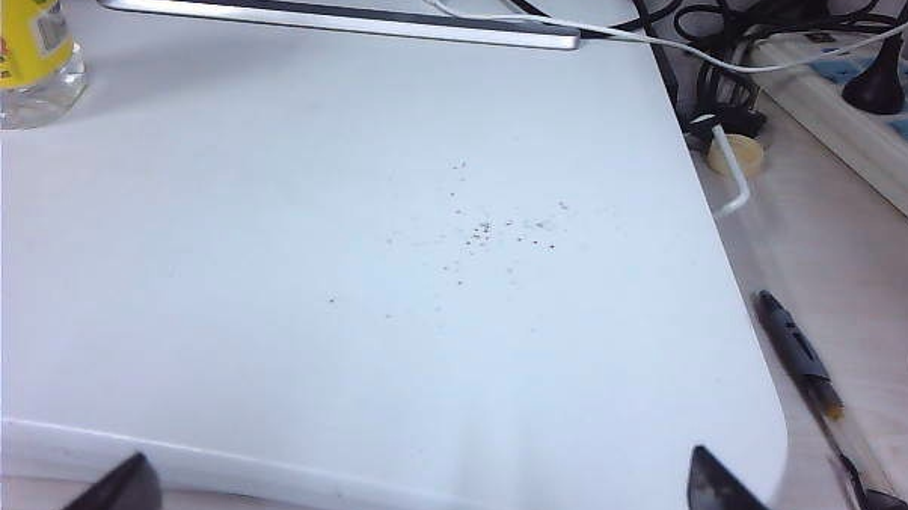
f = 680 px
Is the power strip beyond where the jaws end up after a 20 cm advance along their pointing direction?
Options: No | Yes
Answer: Yes
Along the line the hand is pointing, how far ahead of the fingertips does the bottle lie?
Options: 39.0 cm | 109.7 cm | 23.2 cm | 65.4 cm
Answer: 23.2 cm
In this wrist-cam shot, is the power strip right of the fingers?
Options: Yes | No
Answer: Yes
Is the bottle located at the right of the gripper, in this picture?
Options: No | Yes
Answer: No
